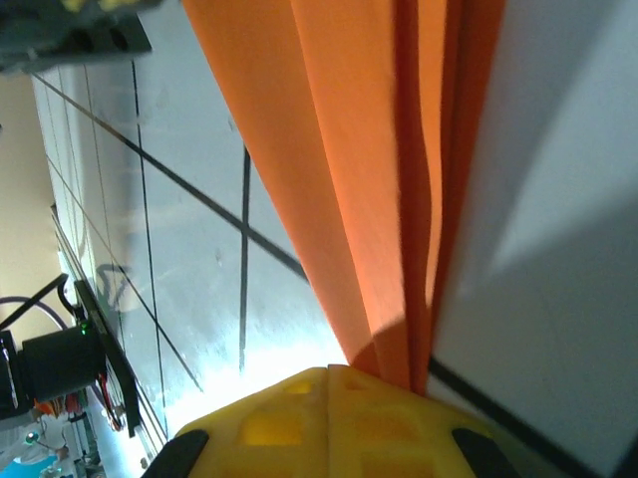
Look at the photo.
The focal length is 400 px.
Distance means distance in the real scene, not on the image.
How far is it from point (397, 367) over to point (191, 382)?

15.2 centimetres

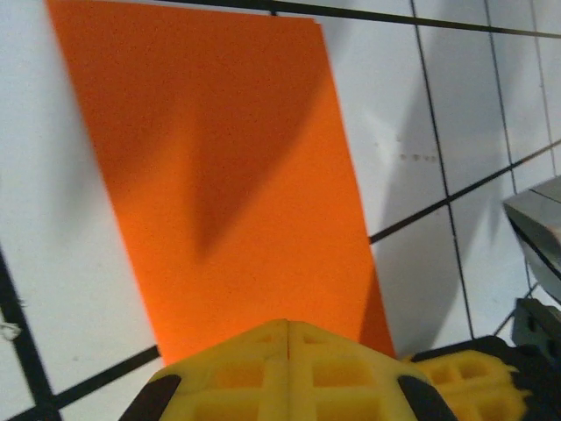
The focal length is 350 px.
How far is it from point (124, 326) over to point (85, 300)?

1.2 centimetres

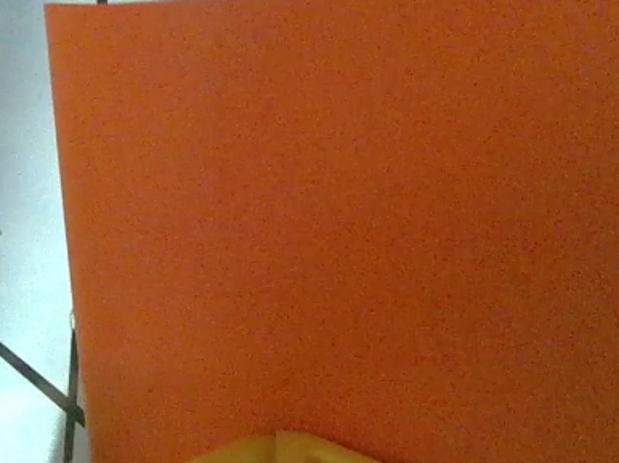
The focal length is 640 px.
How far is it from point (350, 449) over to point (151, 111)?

5.8 centimetres

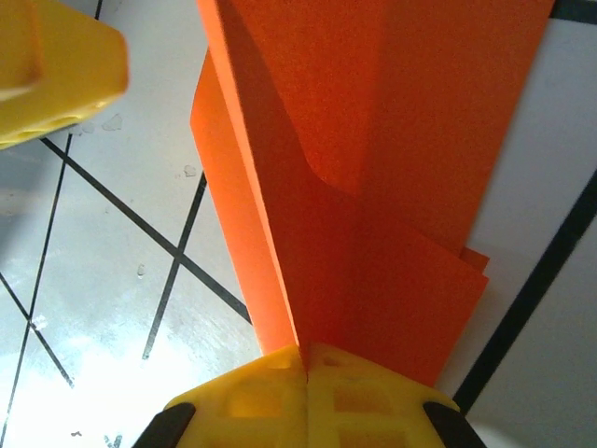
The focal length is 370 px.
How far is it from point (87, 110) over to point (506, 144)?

10.5 centimetres

